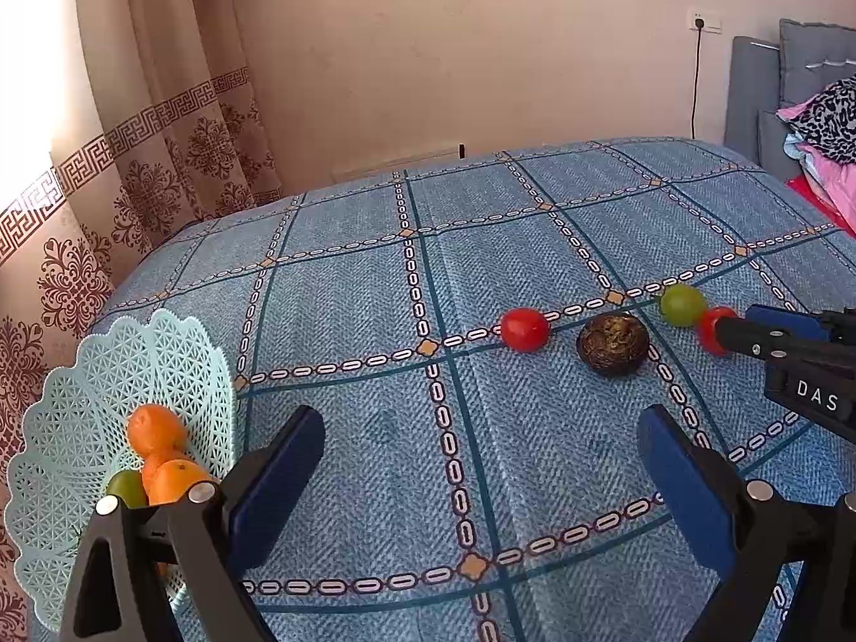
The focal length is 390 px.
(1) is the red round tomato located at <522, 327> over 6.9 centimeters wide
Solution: no
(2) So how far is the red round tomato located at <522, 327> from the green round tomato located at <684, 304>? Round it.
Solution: 10 centimeters
